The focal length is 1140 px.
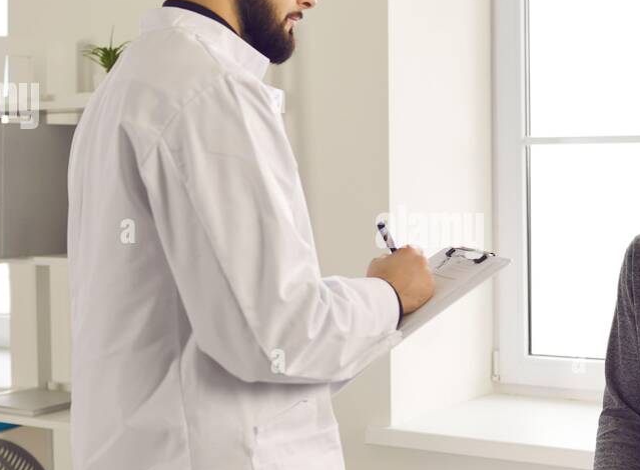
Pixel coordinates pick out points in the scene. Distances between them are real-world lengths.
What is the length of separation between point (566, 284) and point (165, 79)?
1.55 m

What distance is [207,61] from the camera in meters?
1.34

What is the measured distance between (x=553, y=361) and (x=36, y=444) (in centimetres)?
133

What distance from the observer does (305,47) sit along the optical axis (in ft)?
8.29

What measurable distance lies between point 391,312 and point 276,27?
391 millimetres

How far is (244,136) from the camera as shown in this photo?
4.26ft

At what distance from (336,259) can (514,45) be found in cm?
68

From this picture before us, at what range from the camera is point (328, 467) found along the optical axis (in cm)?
140

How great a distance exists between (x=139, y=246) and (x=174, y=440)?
8.9 inches

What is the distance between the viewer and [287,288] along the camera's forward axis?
1.26 m

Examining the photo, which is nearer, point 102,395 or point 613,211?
point 102,395

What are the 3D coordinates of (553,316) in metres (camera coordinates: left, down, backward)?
(-0.55, 0.19, -2.68)

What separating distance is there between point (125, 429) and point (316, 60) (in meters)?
1.32

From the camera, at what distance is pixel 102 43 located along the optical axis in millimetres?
2869

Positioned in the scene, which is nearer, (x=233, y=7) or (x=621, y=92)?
(x=233, y=7)

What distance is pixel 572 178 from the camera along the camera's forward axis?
263 centimetres

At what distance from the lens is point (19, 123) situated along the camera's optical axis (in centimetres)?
262

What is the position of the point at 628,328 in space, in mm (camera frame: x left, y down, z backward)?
(-472, 143, -1714)

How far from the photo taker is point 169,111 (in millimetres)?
1307

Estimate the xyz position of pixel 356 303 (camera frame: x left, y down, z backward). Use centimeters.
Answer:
(-4, 8, -133)

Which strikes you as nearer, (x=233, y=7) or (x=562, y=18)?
(x=233, y=7)
